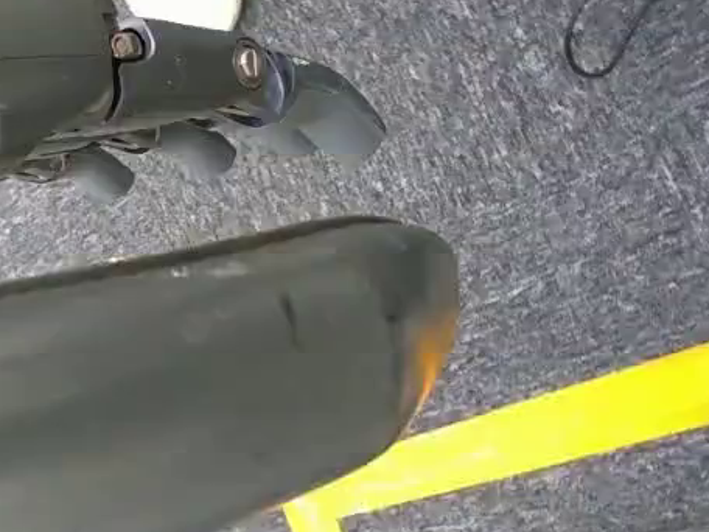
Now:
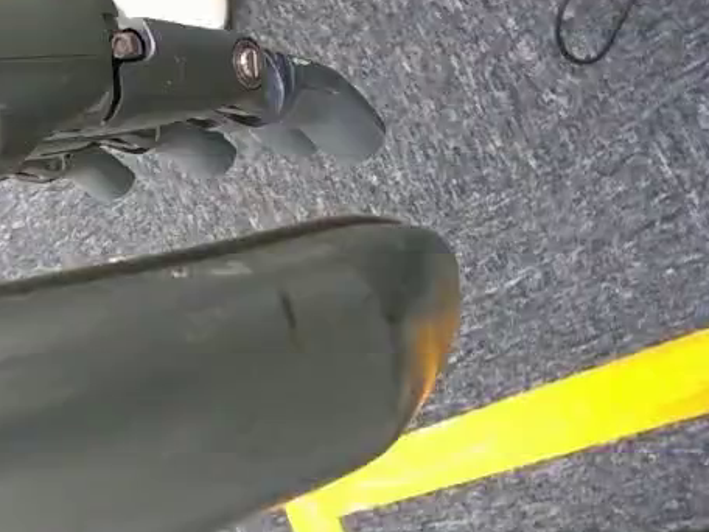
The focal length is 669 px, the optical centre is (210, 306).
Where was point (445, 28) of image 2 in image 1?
[453, 36]
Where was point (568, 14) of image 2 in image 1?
[578, 26]
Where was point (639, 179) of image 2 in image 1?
[644, 193]
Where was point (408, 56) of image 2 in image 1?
[415, 63]
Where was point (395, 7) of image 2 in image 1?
[403, 12]
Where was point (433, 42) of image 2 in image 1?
[440, 50]
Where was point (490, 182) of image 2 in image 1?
[495, 192]
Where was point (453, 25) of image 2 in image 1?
[461, 33]
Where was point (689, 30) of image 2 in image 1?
[697, 46]
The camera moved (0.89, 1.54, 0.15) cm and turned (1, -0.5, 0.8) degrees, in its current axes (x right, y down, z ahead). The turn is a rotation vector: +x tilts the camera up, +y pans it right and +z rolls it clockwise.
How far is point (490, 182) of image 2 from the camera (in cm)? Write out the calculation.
Same point in image 1: (495, 192)
Lens distortion: small
Corrected for the turn = (495, 192) rotated by (-1, 0.5, -0.8) degrees = (500, 200)
Parallax in y = 200 - 182 = 18 px
Pixels from centre = 200 - 306 = -106 px
Depth = (focal length · move down - pixels from centre · move ahead) / parallax = (669 · 1.54 - (-106) · 0.15) / 18 = (1030.26 - (-15.9)) / 18 = 1046.16 / 18 = 58.1 cm
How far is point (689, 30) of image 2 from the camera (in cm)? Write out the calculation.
Same point in image 1: (697, 46)
Lens distortion: too large to triangulate
Depth ≈ 48.8 cm
